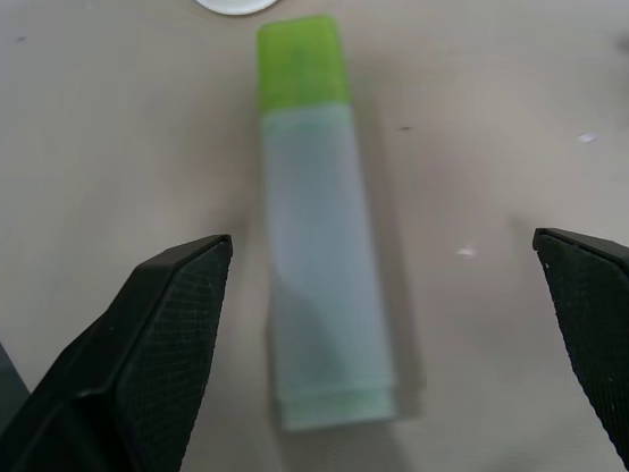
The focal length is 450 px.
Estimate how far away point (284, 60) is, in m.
0.135
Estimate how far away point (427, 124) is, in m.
0.146
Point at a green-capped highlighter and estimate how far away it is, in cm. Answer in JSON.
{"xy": [333, 355], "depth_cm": 9.9}
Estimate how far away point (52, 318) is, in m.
0.120
